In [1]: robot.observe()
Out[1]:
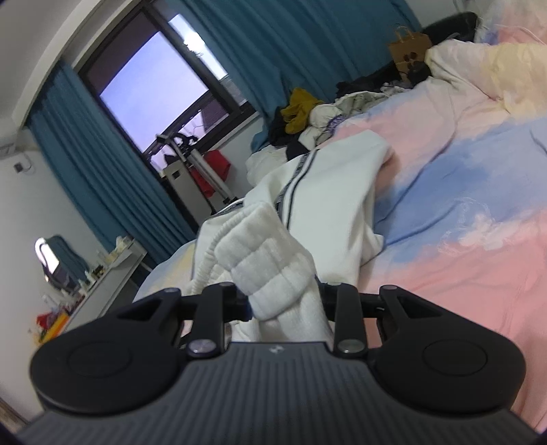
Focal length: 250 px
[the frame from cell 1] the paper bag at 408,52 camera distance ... 1.24 metres
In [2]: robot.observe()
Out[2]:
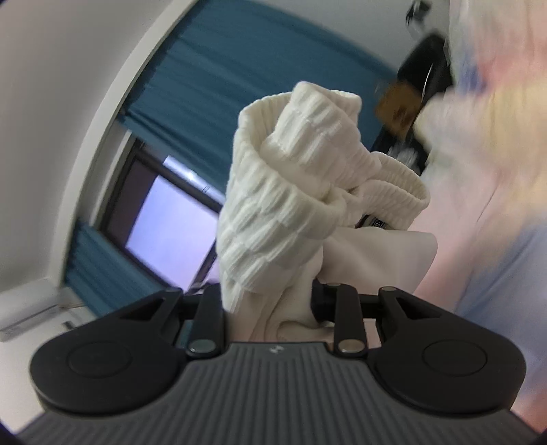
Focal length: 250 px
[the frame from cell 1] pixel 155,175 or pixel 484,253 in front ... pixel 484,253
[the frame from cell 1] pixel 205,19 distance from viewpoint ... 1.34 metres
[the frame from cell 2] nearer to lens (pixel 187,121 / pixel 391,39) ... pixel 391,39
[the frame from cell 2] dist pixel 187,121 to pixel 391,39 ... 1.61 metres
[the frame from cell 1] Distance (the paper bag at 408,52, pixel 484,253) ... 1.65 metres
